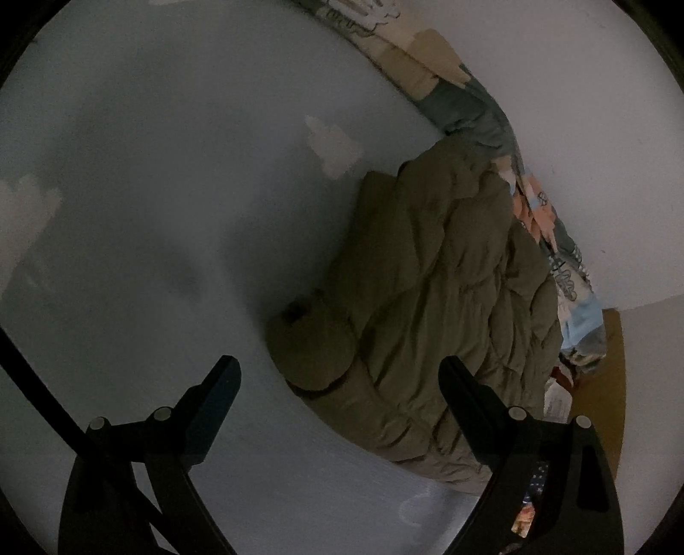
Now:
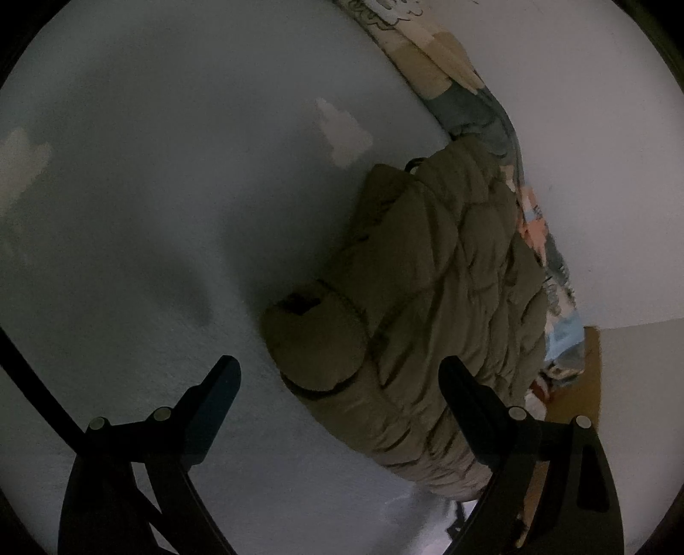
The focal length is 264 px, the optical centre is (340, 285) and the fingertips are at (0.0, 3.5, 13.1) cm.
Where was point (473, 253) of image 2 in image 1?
[462, 250]
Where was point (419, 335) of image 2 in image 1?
[407, 334]
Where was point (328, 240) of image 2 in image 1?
[327, 250]
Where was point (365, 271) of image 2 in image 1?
[350, 278]
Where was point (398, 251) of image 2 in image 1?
[379, 257]
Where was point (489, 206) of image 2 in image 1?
[478, 202]
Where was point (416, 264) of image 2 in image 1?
[400, 267]
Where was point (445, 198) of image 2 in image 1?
[428, 200]
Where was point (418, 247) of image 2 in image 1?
[401, 250]
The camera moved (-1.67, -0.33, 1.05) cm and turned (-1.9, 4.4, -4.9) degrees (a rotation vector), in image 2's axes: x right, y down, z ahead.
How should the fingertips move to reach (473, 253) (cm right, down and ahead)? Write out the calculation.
Same point in image 1: (462, 250)
Lens distortion: significant, but it mostly cancels in the depth
With the camera's turn undone = (462, 250) rotated by (1.9, -4.4, 4.9) degrees = (441, 252)
Parallax in x = 441 - 473 = -32 px
Pixels from centre = 441 - 340 = 101 px
Depth = (focal length * move right - pixels from centre * move ahead) / parallax = (264 * (-1.67) - 101 * 1.05) / (-32) = (-440.88 - 106.05) / (-32) = -546.93 / (-32) = 17.1 cm
Right of the camera ≈ 9.5 cm
Down from the camera ≈ -2.3 cm
From the fingertips = (right, down, depth) - fingertips = (9.5, -2.3, 17.1) - (0.0, 3.5, 13.1) = (9.5, -5.8, 4.0) cm
Between the fingers? no
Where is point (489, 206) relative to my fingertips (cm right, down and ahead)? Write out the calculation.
Same point in image 1: (478, 202)
Lens distortion: too large to triangulate
Depth ≈ 19.4 cm
Right of the camera ≈ 12.9 cm
Down from the camera ≈ -6.8 cm
From the fingertips = (right, down, depth) - fingertips = (12.9, -6.8, 19.4) - (0.0, 3.5, 13.1) = (12.9, -10.3, 6.3) cm
Between the fingers? no
